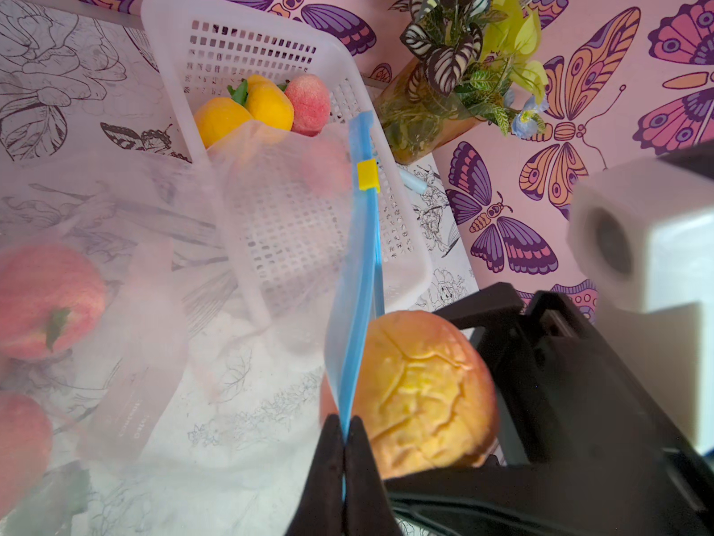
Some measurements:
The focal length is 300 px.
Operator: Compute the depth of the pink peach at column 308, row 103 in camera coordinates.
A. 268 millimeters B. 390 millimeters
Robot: B. 390 millimeters
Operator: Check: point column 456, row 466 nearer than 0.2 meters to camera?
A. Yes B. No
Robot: A. Yes
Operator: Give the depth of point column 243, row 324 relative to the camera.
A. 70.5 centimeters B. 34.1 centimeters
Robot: B. 34.1 centimeters
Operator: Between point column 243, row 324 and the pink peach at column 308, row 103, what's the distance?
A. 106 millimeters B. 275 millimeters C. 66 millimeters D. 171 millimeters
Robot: B. 275 millimeters
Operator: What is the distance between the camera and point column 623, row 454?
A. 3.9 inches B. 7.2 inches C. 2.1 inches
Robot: A. 3.9 inches
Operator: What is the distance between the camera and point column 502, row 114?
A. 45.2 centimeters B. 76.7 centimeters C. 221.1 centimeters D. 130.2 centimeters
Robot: A. 45.2 centimeters
